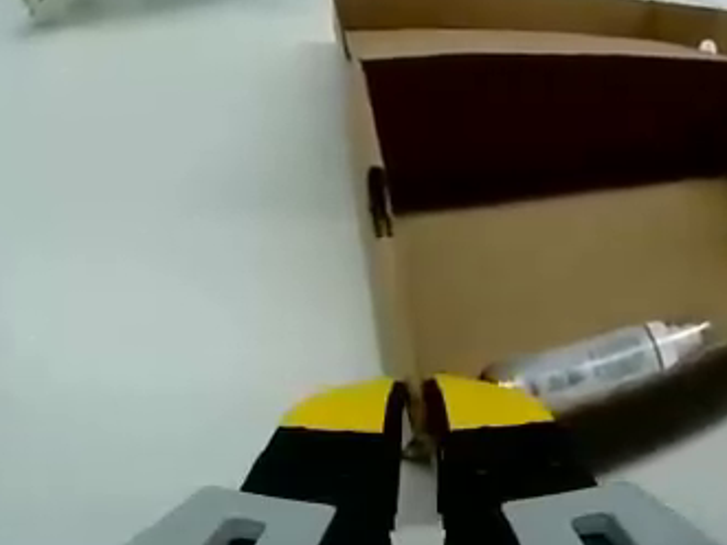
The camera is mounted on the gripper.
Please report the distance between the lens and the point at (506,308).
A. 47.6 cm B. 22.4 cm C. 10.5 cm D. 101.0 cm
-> B.
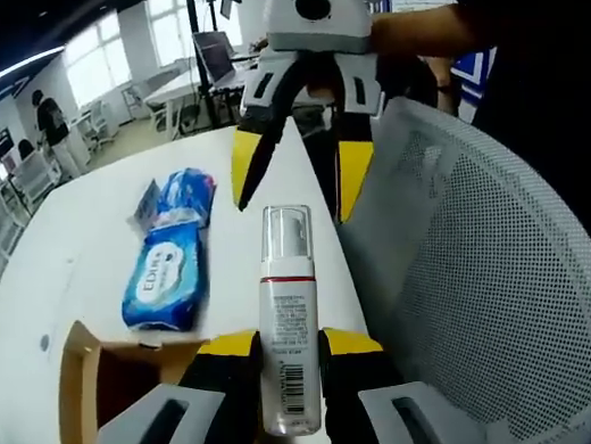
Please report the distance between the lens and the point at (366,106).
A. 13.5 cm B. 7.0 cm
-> A.
